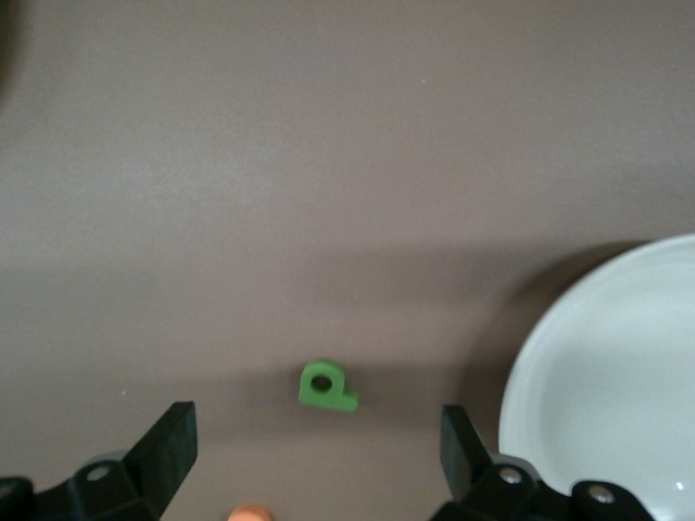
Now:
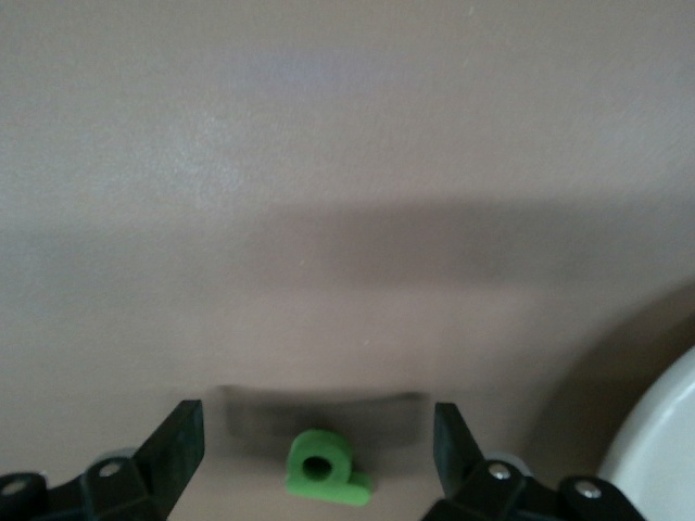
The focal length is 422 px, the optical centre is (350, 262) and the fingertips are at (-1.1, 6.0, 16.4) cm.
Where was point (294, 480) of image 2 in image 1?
[306, 391]
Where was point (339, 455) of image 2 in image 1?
[337, 375]
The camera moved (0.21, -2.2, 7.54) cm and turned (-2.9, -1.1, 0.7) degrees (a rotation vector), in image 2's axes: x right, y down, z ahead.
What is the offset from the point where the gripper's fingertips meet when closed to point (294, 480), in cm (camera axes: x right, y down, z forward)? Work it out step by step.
Match in image 1: (306, 391)
Lens distortion: small
Without the rotation = (306, 391) rotated by (2.9, 1.1, -0.7) degrees = (316, 368)
Parallax in y = 368 - 480 = -112 px
Pixels from centre = 368 - 262 = 106 px
Depth = (focal length · move down - pixels from centre · move ahead) / parallax = (422 · (-2.2) - 106 · 7.54) / (-112) = (-928.4 - 799.24) / (-112) = -1727.64 / (-112) = 15.4 cm
Right of the camera = (x - centre x) · depth / focal length = (294 - 350) · 15.4 / 422 = -2.0 cm
Down from the camera = (y - centre y) · depth / focal length = (480 - 262) · 15.4 / 422 = 8.0 cm
From the fingertips = (right, down, depth) - fingertips = (-2.0, 8.0, 15.4) - (-1.1, 6.0, 16.4) = (-0.9, 2.0, -1.0) cm
Is that point where the fingertips would close? no
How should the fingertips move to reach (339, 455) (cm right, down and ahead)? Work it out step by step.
Match in image 1: (337, 375)
Lens distortion: small
Without the rotation = (337, 375) rotated by (2.9, 1.1, -0.7) degrees = (346, 352)
Parallax in y = 352 - 455 = -103 px
Pixels from centre = 352 - 262 = 90 px
Depth = (focal length · move down - pixels from centre · move ahead) / parallax = (422 · (-2.2) - 90 · 7.54) / (-103) = (-928.4 - 678.6) / (-103) = -1607 / (-103) = 15.6 cm
Right of the camera = (x - centre x) · depth / focal length = (339 - 350) · 15.6 / 422 = -0.4 cm
Down from the camera = (y - centre y) · depth / focal length = (455 - 262) · 15.6 / 422 = 7.1 cm
From the fingertips = (right, down, depth) - fingertips = (-0.4, 7.1, 15.6) - (-1.1, 6.0, 16.4) = (0.7, 1.1, -0.8) cm
Is that point where the fingertips would close? maybe
